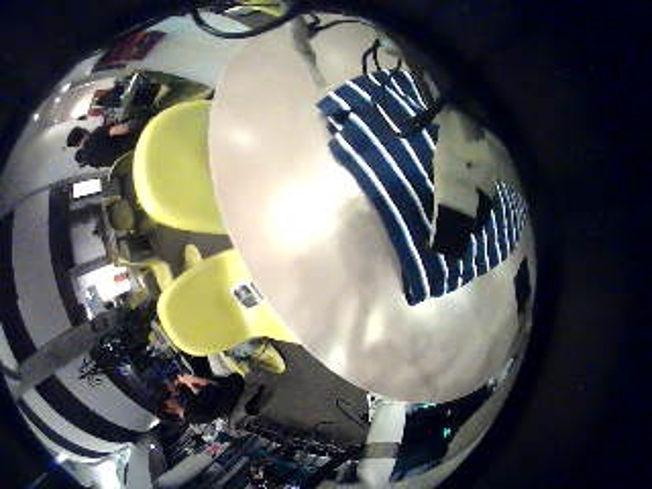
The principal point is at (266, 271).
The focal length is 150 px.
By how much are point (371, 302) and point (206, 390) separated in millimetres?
1315

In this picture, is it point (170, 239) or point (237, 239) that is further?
point (170, 239)

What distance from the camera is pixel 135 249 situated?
7.970ft

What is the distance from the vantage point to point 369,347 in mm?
183

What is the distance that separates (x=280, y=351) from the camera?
4.742 feet

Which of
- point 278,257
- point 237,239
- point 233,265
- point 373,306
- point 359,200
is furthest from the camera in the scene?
point 233,265

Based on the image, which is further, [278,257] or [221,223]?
[221,223]

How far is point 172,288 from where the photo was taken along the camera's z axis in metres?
0.569

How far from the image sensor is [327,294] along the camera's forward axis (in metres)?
0.198

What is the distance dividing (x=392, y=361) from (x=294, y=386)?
1.847m

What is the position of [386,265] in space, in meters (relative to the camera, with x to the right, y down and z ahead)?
(0.137, -0.006, 0.145)

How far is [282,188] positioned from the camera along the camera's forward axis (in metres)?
0.183

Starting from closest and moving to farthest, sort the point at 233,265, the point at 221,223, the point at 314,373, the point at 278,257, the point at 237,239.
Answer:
the point at 278,257, the point at 237,239, the point at 221,223, the point at 233,265, the point at 314,373

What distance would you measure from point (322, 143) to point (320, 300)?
202 mm

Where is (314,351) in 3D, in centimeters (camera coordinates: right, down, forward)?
(8.7, 14.2, 24.3)

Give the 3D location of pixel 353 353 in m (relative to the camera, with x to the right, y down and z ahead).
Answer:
(0.139, 0.130, 0.201)

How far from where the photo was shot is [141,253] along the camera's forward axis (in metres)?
2.522

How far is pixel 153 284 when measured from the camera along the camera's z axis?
2.424 metres

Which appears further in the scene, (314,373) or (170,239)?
(170,239)

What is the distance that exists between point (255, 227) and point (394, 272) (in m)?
0.194

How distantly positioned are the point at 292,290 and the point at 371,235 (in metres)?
0.132

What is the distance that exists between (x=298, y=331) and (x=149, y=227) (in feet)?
8.877

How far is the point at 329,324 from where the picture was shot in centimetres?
21.1
